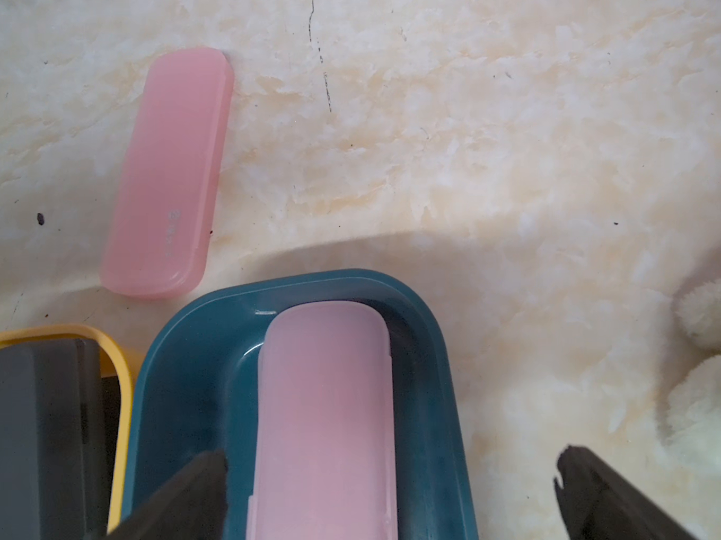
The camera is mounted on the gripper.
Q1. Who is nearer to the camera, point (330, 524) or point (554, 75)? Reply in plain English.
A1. The nearer to the camera, of point (330, 524) and point (554, 75), is point (330, 524).

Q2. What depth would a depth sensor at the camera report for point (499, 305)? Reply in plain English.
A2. The distance from the camera to point (499, 305) comes out to 9.7 inches.

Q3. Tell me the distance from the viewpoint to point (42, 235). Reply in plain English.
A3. The distance from the camera to point (42, 235) comes out to 13.2 inches.

